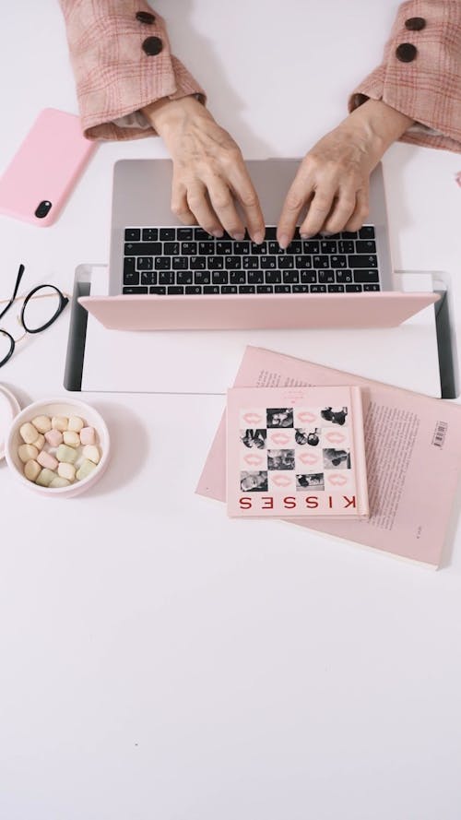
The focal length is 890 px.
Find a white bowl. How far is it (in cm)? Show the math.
Location: (57, 410)
Edges: (5, 457), (107, 429)
Apparent span = sqrt((107 - 5)^2 + (457 - 429)^2) = 106 px
Physical span ≈ 10.5 cm
Distance from the camera = focal length * physical span / apparent span = 890 * 10.5 / 106 = 88.2 cm
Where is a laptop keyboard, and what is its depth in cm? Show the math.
Location: (246, 262)
Edges: (124, 262), (377, 264)
Apparent span = sqrt((377 - 124)^2 + (264 - 262)^2) = 253 px
Physical span ≈ 26.5 cm
Distance from the camera = focal length * physical span / apparent span = 890 * 26.5 / 253 = 93.2 cm
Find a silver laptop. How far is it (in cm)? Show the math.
Location: (243, 267)
Edges: (111, 250), (434, 294)
Apparent span = sqrt((434 - 111)^2 + (294 - 250)^2) = 326 px
Physical span ≈ 34.2 cm
Distance from the camera = focal length * physical span / apparent span = 890 * 34.2 / 326 = 93.4 cm
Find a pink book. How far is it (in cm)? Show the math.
Location: (295, 453)
Edges: (227, 438), (365, 466)
Apparent span = sqrt((365 - 227)^2 + (466 - 438)^2) = 141 px
Physical span ≈ 13.9 cm
Distance from the camera = focal length * physical span / apparent span = 890 * 13.9 / 141 = 87.7 cm
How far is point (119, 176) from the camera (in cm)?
98.4
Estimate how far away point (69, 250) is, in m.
0.967
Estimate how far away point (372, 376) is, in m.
0.921
